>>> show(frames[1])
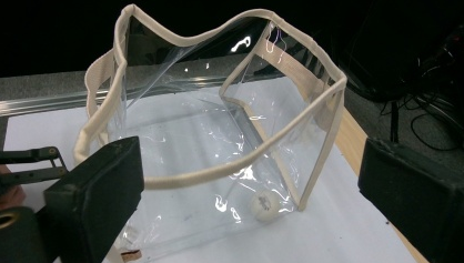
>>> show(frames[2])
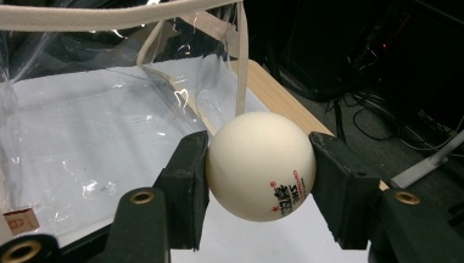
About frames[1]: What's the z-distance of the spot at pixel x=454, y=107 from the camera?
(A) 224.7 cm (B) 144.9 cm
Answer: (B)
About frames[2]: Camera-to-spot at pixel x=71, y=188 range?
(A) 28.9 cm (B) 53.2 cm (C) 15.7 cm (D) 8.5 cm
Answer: (A)
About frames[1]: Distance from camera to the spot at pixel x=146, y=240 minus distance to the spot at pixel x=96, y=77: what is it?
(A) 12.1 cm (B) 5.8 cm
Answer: (B)
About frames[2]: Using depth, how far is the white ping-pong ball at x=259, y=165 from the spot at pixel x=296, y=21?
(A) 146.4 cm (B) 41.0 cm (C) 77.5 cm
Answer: (A)
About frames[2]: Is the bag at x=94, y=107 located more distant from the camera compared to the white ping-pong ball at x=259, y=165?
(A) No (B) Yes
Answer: (B)
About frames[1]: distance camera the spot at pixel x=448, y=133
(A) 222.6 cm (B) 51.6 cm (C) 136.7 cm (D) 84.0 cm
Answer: (C)
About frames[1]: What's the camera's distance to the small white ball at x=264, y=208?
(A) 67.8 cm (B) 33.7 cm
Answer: (B)
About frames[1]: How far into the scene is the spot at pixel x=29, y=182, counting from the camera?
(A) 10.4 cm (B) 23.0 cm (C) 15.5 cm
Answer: (B)
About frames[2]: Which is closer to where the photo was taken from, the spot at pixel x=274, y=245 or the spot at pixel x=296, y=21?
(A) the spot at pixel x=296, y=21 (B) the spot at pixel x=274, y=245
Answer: (B)
